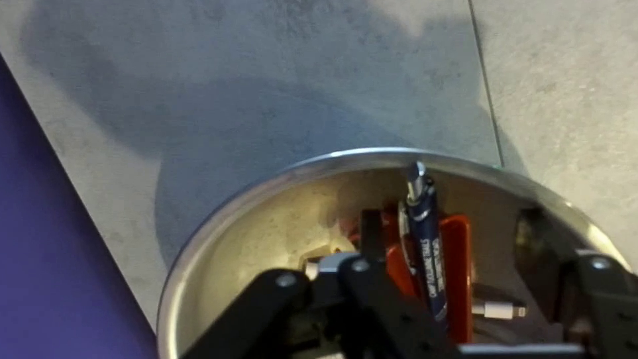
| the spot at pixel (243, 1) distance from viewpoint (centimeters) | 22 |
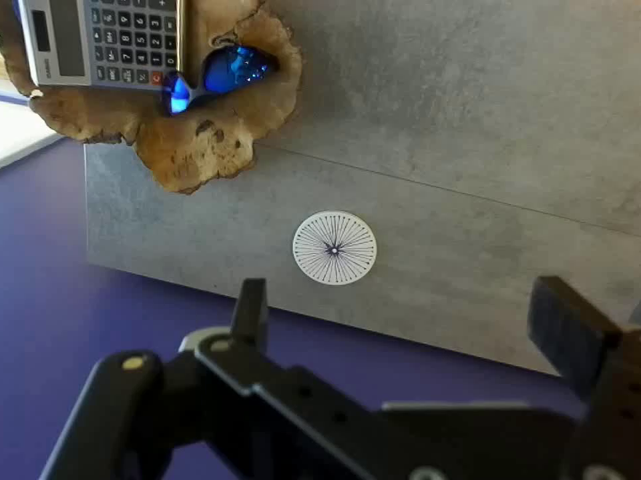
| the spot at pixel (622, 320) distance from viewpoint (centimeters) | 62 |
